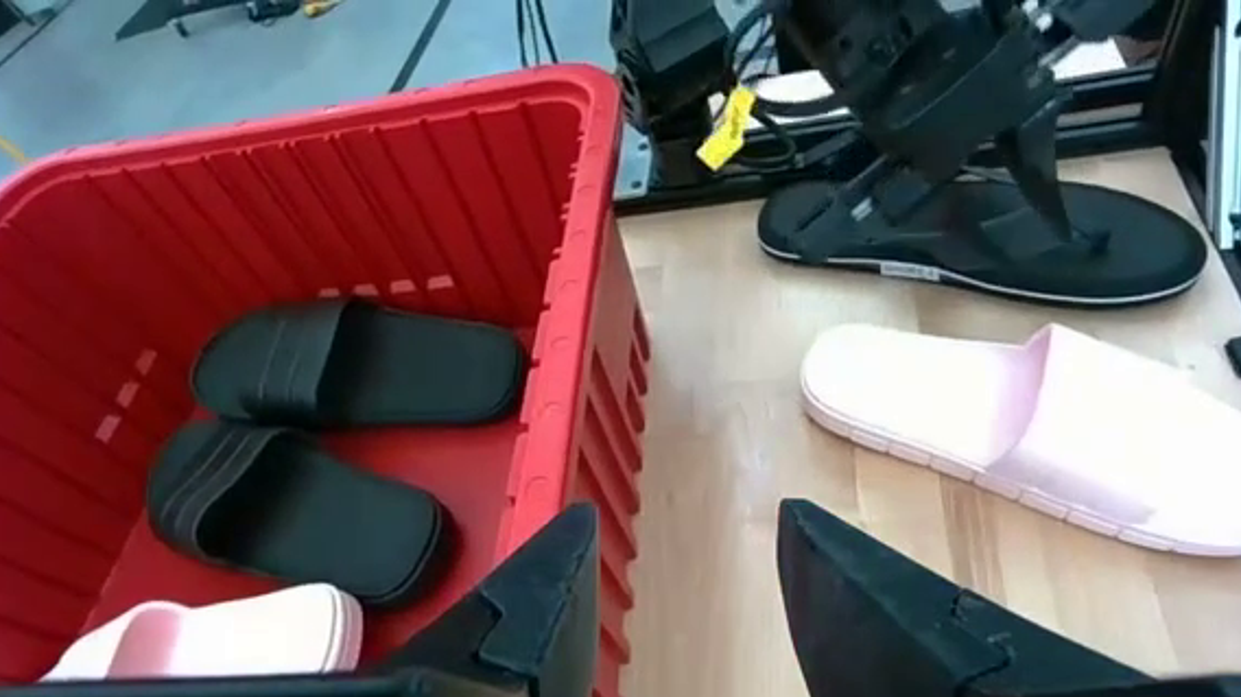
[request] Zoomed in at the top of this image and scrolling down, which of the flip-flop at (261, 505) or the pale pink slide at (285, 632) comes into view first?
[reply] The flip-flop
[request] In a Cartesian frame with y pointing up over the image, would subtracting the y of the flip-flop from the y of the sole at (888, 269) give a positive or negative number?
[reply] Positive
[request] With pixel x increasing to the right, is the sole's x-coordinate minus the image centre's x negative or positive?
[reply] Positive
[request] If a cursor moved straight across the picture from left to right, would it pass the flip-flop before the sole?
[reply] Yes
